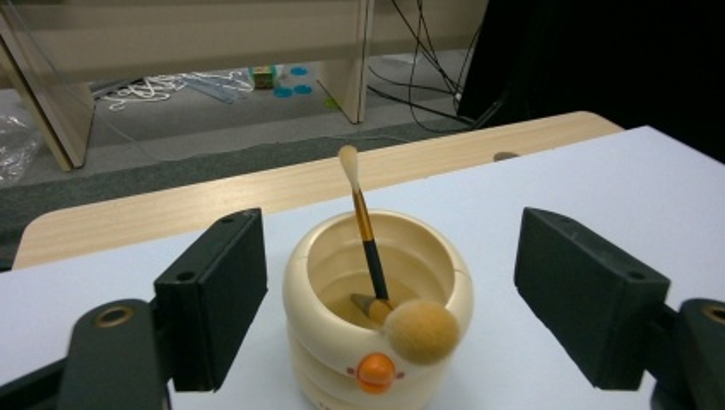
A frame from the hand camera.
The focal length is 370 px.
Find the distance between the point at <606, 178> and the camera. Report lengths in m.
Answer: ~0.446 metres
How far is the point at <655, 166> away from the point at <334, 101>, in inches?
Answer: ~65.2 inches
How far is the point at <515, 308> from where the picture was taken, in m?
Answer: ~0.298 metres
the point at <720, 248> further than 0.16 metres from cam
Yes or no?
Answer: yes
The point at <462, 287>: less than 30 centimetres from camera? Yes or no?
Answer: yes
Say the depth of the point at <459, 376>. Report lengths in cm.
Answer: ~25.2 centimetres
